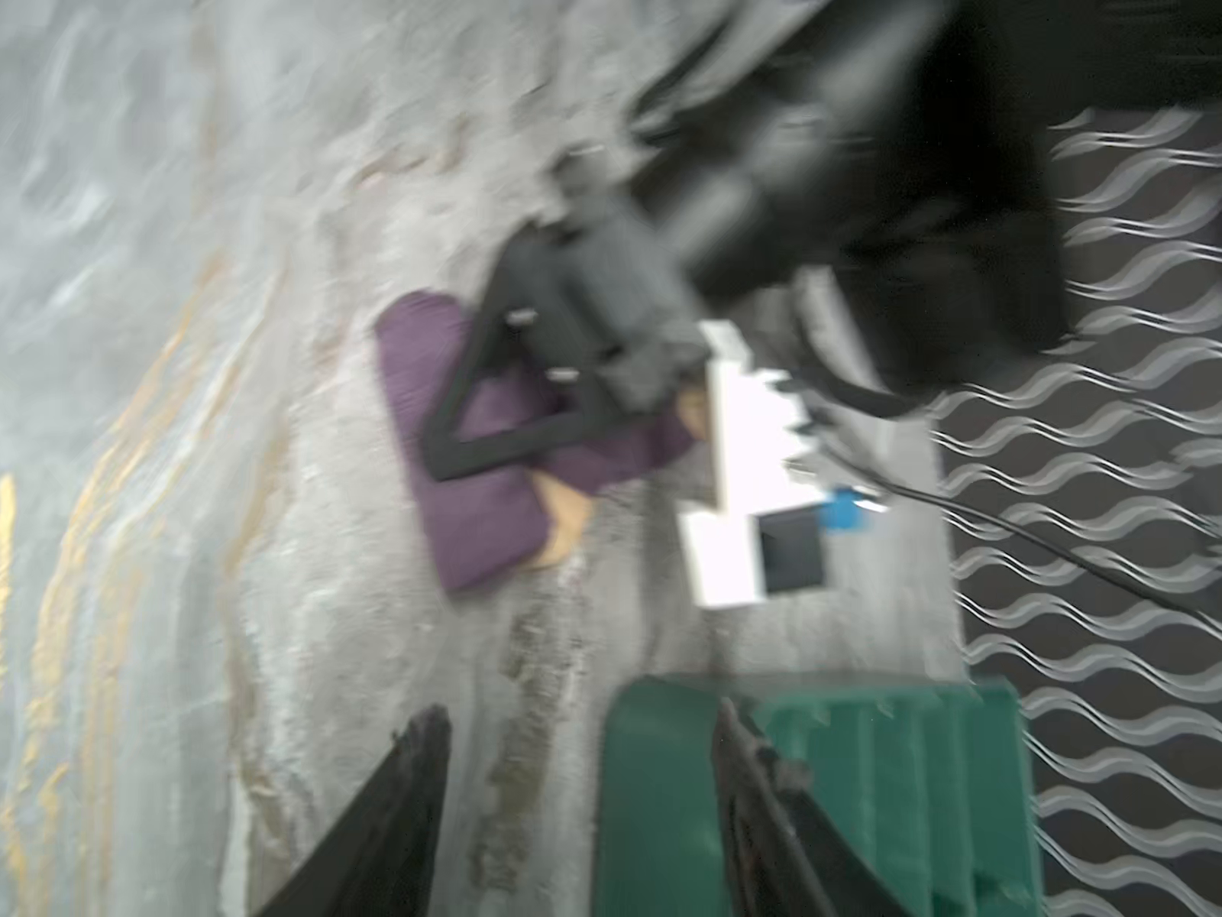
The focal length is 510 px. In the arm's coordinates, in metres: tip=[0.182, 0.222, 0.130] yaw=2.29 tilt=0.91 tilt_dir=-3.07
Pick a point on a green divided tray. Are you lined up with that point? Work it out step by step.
Green divided tray: at (909, 750)
Going straight down, the gripper lands at: (374, 656)
Error right in the picture ≈ 0.268 m
Error up in the picture ≈ -0.063 m
Picture right, in the arm's axes = (cos(yaw), sin(yaw)) = (cos(2.29), sin(2.29)) = (-0.659, 0.752)
Picture up, in the arm's axes = (-sin(yaw), cos(yaw)) = (-0.752, -0.659)
Move = error right · picture right + error up · picture up = 0.268 · (-0.659, 0.752) + (-0.063) · (-0.752, -0.659) = (-0.129, 0.243) m
Goal = tip + move = (0.182, 0.222) + (-0.129, 0.243) = (0.053, 0.465) m
Distance to move = √((-0.129)² + 0.243²) = 0.275 m
Lined up (within 0.02 m)? 0.275 ≥ 0.02, so no
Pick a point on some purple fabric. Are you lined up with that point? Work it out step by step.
Purple fabric: at (492, 501)
Going straight down, the gripper lands at: (374, 656)
Error right in the picture ≈ 0.031 m
Error up in the picture ≈ 0.052 m
Picture right, in the arm's axes = (cos(yaw), sin(yaw)) = (cos(2.29), sin(2.29)) = (-0.659, 0.752)
Picture up, in the arm's axes = (-sin(yaw), cos(yaw)) = (-0.752, -0.659)
Move = error right · picture right + error up · picture up = 0.031 · (-0.659, 0.752) + 0.052 · (-0.752, -0.659) = (-0.060, -0.011) m
Goal = tip + move = (0.182, 0.222) + (-0.060, -0.011) = (0.122, 0.211) m
Distance to move = √((-0.060)² + (-0.011)²) = 0.061 m
Lined up (within 0.02 m)? 0.061 ≥ 0.02, so no
